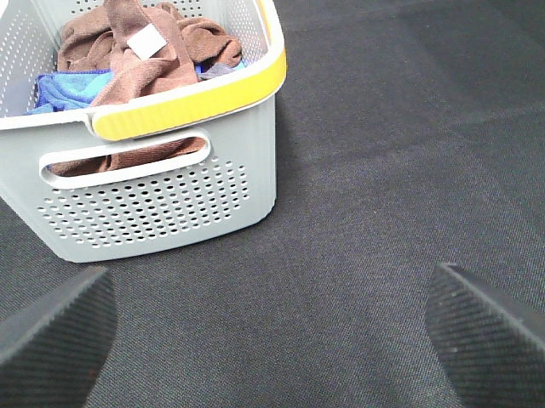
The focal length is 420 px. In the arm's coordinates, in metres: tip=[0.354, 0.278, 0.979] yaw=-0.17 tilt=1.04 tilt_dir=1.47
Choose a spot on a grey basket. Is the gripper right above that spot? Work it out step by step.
Grey basket: pixel (162, 205)
Spot straight below the gripper: below the image
Offset right in the image ≈ -0.108 m
Offset up in the image ≈ 0.161 m
Image right, in the arm's axes = (cos(yaw), sin(yaw)) = (cos(-0.17), sin(-0.17)) = (0.986, -0.169)
Image up, in the arm's axes = (-sin(yaw), cos(yaw)) = (0.169, 0.986)
Move = offset right * image right + offset up * image up = -0.108 * (0.986, -0.169) + 0.161 * (0.169, 0.986) = (-0.079, 0.177) m
Target = tip + move = (0.354, 0.278) + (-0.079, 0.177) = (0.275, 0.455) m
Distance to move = sqrt((-0.079)^2 + 0.177^2) = 0.194 m
Lined up (within 0.02 m)? 0.194 >= 0.02, so no
